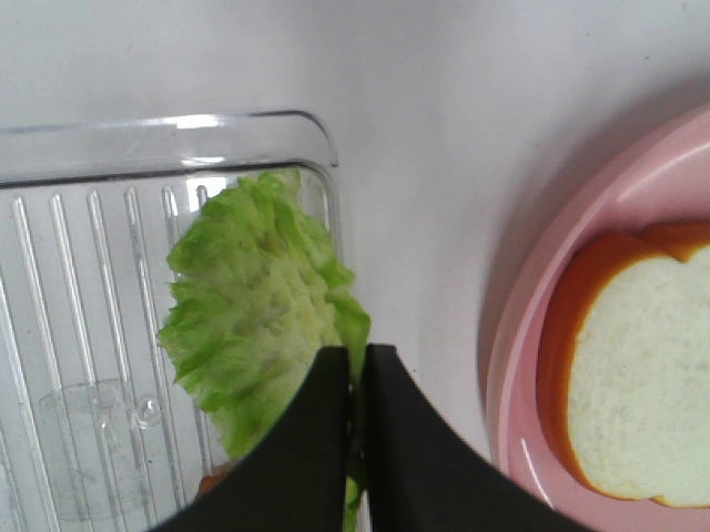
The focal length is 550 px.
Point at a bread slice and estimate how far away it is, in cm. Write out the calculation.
Position in the image: (625, 357)
Endpoints: (623, 234), (623, 498)
Apparent span = 498 - 234 = 264 px
Physical span ≈ 9.3 cm
Distance = focal length * physical span / apparent span = 550 * 9.3 / 264 = 19.4 cm
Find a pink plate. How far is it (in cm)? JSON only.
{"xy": [657, 182], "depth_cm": 18.6}
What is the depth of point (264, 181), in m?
0.174
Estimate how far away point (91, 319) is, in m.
0.179
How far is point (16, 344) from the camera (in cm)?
17.8
